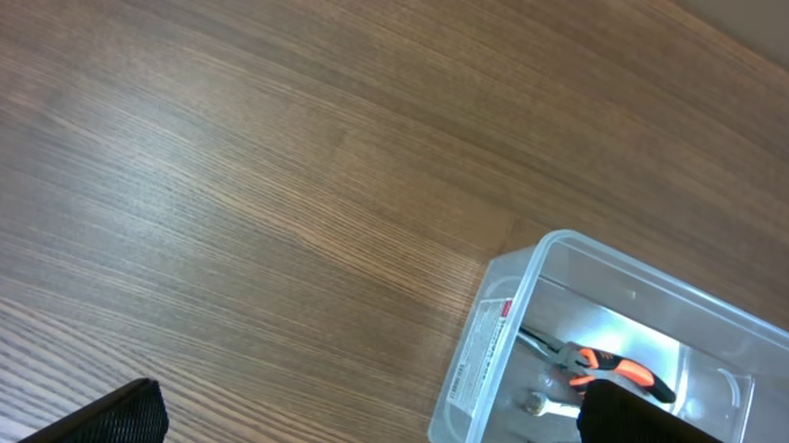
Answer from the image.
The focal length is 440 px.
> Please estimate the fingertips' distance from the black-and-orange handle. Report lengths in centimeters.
The distance from the fingertips to the black-and-orange handle is 34.0 cm.
